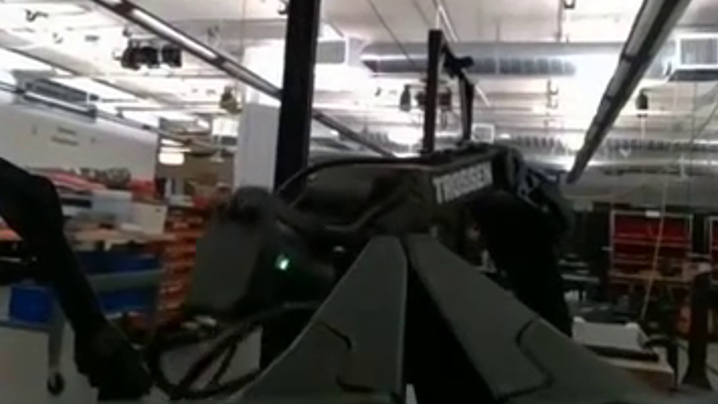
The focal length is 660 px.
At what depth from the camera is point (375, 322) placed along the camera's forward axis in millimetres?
74

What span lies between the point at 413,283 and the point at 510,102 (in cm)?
531.8

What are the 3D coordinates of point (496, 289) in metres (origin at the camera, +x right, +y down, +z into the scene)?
(0.017, 0.011, 0.084)

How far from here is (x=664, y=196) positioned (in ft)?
16.554

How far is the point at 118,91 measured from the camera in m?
5.610

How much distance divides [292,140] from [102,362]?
39.2 centimetres

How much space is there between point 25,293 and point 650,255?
429.5cm

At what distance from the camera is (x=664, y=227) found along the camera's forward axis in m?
4.993

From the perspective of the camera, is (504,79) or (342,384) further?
(504,79)

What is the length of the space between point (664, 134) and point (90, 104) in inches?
187.56

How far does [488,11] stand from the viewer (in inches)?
177.49

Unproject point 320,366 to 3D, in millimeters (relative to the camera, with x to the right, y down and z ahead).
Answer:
(-4, 16, 64)

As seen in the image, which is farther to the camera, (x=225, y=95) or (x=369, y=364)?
(x=225, y=95)

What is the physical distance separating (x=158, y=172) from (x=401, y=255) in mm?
5776

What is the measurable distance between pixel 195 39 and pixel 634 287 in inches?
151.36

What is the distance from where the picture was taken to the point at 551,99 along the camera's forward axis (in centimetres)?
518.2

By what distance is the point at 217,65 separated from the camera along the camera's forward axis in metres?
5.414

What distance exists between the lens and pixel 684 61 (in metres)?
4.563

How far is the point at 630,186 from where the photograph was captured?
200.64 inches

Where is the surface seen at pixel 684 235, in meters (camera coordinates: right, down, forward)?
(2.431, 0.243, 4.979)

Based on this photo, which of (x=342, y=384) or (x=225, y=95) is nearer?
(x=342, y=384)
